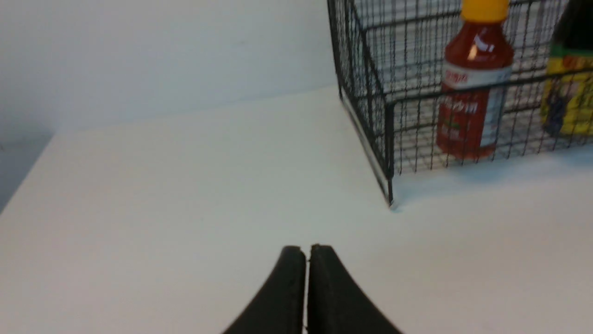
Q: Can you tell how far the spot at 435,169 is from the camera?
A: 46 centimetres
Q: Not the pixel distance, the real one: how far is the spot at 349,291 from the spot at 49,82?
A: 58 centimetres
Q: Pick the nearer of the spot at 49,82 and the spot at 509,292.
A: the spot at 509,292
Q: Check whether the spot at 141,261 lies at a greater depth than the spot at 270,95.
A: no
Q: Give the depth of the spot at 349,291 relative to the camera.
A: 9 centimetres
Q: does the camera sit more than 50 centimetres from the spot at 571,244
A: no
